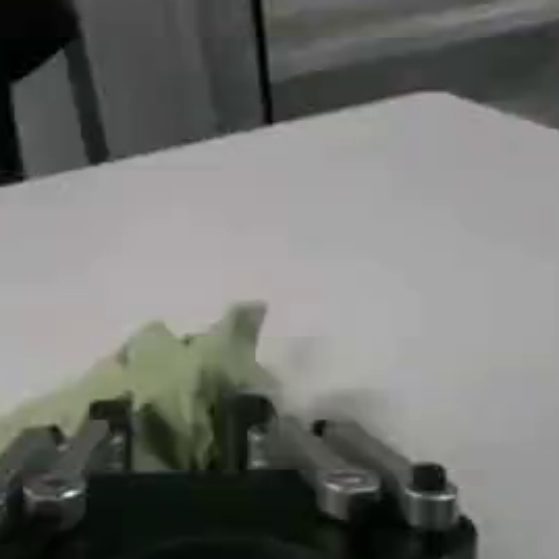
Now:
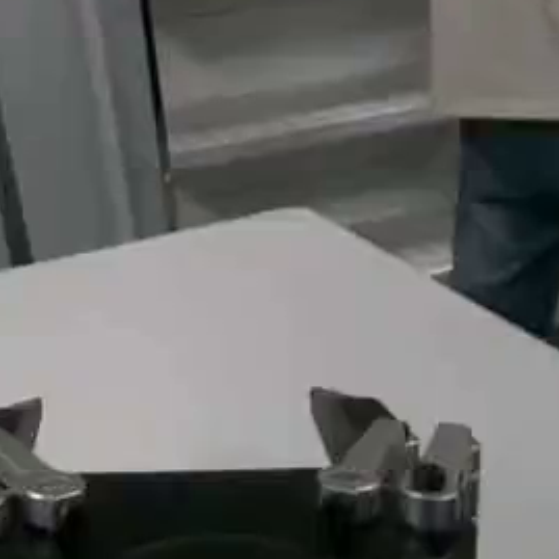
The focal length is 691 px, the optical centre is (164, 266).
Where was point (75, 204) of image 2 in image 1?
[158, 131]
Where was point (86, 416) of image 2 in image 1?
[245, 284]
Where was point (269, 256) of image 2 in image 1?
[410, 137]
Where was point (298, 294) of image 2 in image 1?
[454, 168]
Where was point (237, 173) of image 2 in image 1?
[329, 91]
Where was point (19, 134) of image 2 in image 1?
[101, 59]
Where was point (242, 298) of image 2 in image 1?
[390, 175]
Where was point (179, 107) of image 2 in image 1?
[268, 22]
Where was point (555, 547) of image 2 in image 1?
out of view
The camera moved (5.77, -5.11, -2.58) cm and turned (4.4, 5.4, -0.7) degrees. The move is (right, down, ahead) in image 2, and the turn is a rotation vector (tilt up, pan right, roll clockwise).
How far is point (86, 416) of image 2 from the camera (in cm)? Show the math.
Same point in image 1: (245, 284)
Lens distortion: small
Corrected for the turn = (245, 284) rotated by (-4.4, -5.4, 0.7) degrees = (179, 338)
Disparity in x = 179 - 86 = 93 px
Pixels from centre = 179 - 164 = 15 px
Depth = (focal length · move right - pixels from centre · move ahead) / disparity = (691 · 5.77 - 15 · (-2.58)) / 93 = (3987.07 - (-38.7)) / 93 = 4025.77 / 93 = 43.3 cm
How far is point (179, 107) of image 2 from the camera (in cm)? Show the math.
Same point in image 1: (268, 22)
Lens distortion: small
Corrected for the turn = (268, 22) rotated by (-4.4, -5.4, 0.7) degrees = (203, 83)
Disparity in x = 203 - 179 = 24 px
Pixels from centre = 203 - 164 = 39 px
Depth = (focal length · move right - pixels from centre · move ahead) / disparity = (691 · 5.77 - 39 · (-2.58)) / 24 = (3987.07 - (-100.62)) / 24 = 4087.69 / 24 = 170.3 cm
